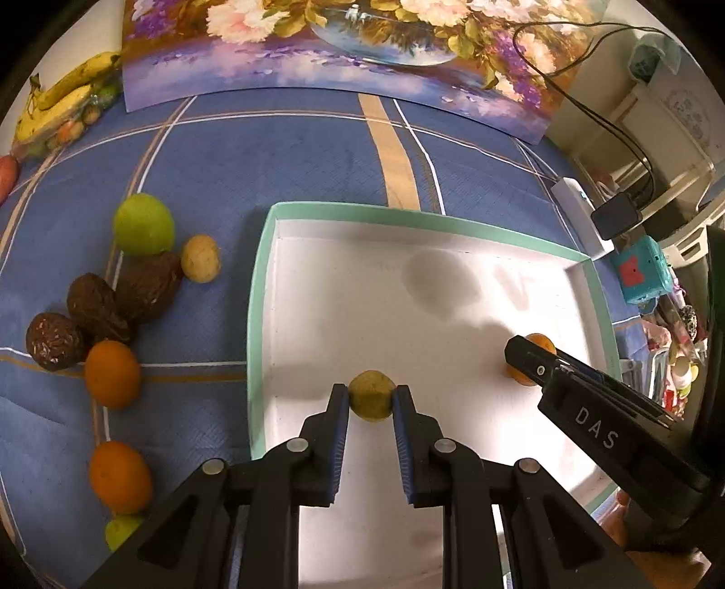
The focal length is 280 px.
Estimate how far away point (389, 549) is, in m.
0.115
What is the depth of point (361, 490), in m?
0.124
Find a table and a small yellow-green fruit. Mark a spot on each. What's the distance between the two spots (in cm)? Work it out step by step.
Table: pixel (272, 154), depth: about 17.5 cm
Small yellow-green fruit: pixel (372, 395), depth: about 11.0 cm
Difference across the image: about 17.1 cm
Depth difference = 17.5 - 11.0 = 6.5 cm
Total distance = sqrt(difference across the image^2 + depth difference^2) = sqrt(17.1^2 + 6.5^2) = 18.3 cm
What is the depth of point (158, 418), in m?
0.109
